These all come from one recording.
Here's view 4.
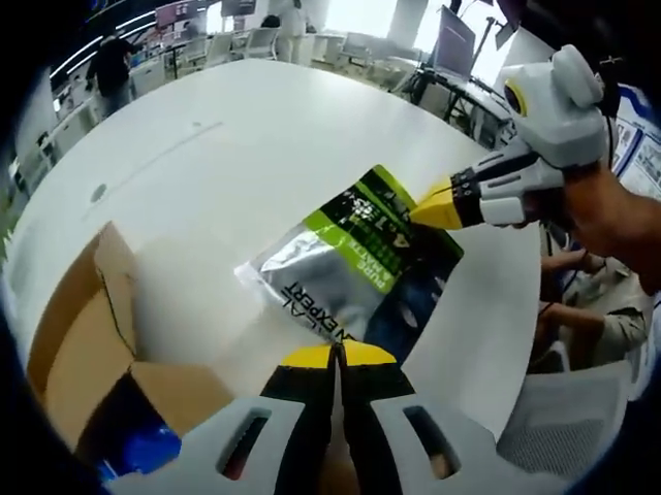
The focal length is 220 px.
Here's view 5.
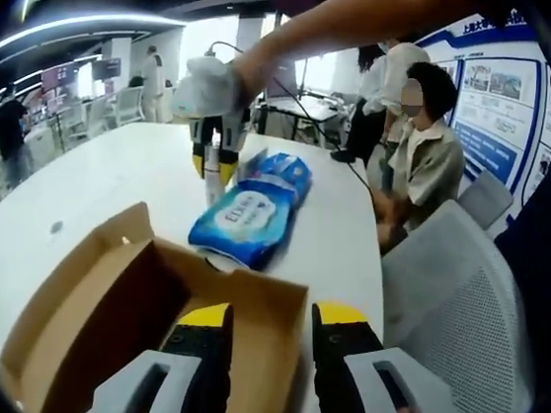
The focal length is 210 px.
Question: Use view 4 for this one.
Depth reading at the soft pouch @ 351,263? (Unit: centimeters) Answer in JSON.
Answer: {"estimate_cm": 14.6}

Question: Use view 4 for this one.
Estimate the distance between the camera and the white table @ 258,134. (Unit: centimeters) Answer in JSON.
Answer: {"estimate_cm": 27.3}

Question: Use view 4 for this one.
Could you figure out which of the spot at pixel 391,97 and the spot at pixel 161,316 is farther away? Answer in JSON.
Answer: {"estimate": "spot at pixel 391,97"}

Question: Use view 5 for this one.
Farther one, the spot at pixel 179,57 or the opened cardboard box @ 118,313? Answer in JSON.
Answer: {"estimate": "spot at pixel 179,57"}

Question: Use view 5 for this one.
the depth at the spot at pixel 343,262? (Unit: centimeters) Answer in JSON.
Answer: {"estimate_cm": 30.3}

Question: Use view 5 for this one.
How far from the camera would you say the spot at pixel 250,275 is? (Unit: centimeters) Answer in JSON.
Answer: {"estimate_cm": 16.4}

